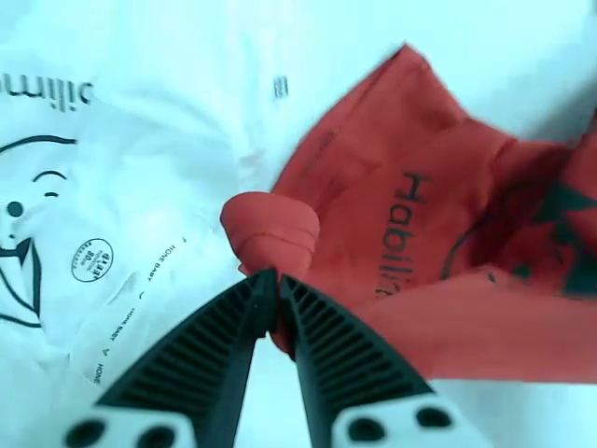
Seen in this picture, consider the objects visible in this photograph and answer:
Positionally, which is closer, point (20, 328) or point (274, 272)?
point (274, 272)

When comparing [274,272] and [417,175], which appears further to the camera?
[417,175]

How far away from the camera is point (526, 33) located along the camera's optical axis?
0.823 feet

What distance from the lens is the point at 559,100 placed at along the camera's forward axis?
25.4 cm

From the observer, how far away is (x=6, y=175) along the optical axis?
0.841 feet

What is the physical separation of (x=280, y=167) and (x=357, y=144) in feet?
0.166

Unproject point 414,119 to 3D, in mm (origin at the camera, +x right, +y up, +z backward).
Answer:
(72, 65, -262)

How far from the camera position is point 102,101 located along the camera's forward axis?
9.97 inches

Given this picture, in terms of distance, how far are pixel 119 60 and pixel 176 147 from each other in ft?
0.192

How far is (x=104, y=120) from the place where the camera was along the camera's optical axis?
25.5 cm

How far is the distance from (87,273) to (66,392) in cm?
8.1

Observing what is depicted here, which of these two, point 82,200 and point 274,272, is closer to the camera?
point 274,272

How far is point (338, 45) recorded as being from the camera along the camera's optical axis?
0.257 metres

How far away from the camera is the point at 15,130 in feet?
0.833

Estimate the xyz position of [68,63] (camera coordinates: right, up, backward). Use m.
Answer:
(-0.136, 0.094, -0.249)

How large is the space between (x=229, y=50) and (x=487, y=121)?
0.159 meters

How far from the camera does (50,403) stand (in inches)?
10.39

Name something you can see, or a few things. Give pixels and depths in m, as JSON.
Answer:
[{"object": "red shirt", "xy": [419, 233], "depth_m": 0.260}, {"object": "white printed shirt", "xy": [103, 214], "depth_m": 0.256}]
